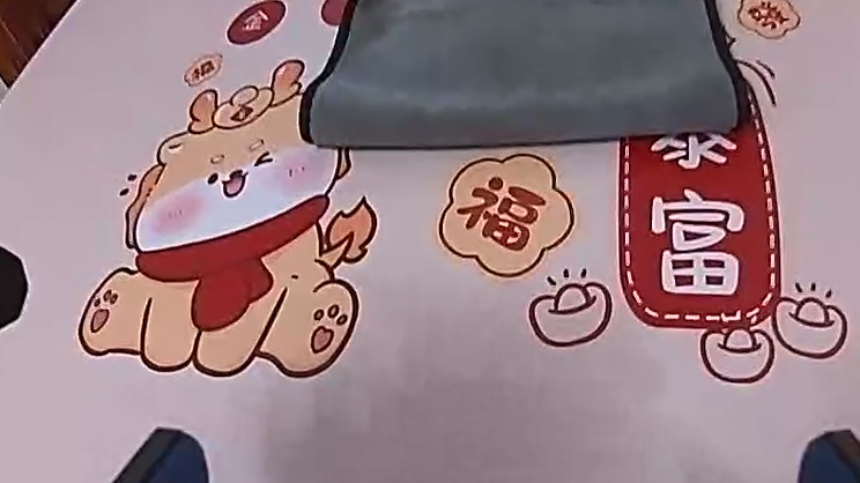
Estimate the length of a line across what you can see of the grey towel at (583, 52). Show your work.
Physical size ≈ 28.9 cm
Edge pixels: (325, 70), (727, 43)
Size in pixels = √((727 − 325)² + (70 − 43)²) = 403 px
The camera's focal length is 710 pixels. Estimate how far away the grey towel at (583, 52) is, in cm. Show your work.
Distance = focal length × physical size ÷ size in pixels = 710 × 28.9 ÷ 403 = 50.9 cm
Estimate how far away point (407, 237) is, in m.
0.42
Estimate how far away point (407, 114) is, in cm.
45.6
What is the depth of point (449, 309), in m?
0.39
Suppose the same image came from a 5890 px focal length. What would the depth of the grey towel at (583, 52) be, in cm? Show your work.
Distance = focal length × physical size ÷ size in pixels = 5890 × 28.9 ÷ 403 = 422.4 cm
